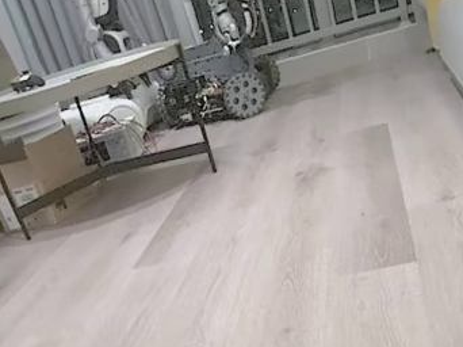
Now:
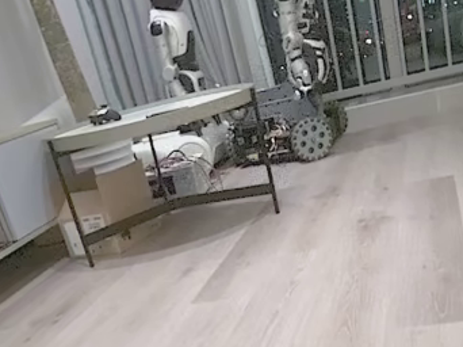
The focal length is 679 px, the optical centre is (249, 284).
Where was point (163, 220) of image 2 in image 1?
[98, 187]
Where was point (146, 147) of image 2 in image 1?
[75, 113]
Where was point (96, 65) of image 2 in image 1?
[15, 30]
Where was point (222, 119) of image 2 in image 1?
[151, 80]
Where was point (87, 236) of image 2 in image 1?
[20, 209]
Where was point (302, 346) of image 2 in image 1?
[247, 300]
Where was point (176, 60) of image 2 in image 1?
[99, 20]
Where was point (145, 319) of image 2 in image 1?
[88, 287]
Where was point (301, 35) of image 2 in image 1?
out of view
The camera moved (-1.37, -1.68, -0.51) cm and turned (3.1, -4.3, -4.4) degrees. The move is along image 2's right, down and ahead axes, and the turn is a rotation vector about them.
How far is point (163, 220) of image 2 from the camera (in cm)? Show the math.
Same point in image 1: (98, 187)
Lens distortion: small
Without the rotation = (98, 187) rotated by (-3.1, 4.3, 4.4) degrees = (158, 216)
Disparity in x = 158 - 163 = -5 px, too small to triangulate
Depth by eye ≈ 286.5 cm
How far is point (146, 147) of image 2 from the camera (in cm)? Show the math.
Same point in image 1: (75, 113)
Lens distortion: small
Without the rotation = (75, 113) rotated by (-3.1, 4.3, 4.4) degrees = (142, 143)
Disparity in x = 142 - 146 = -4 px, too small to triangulate
Depth by eye ≈ 281.9 cm
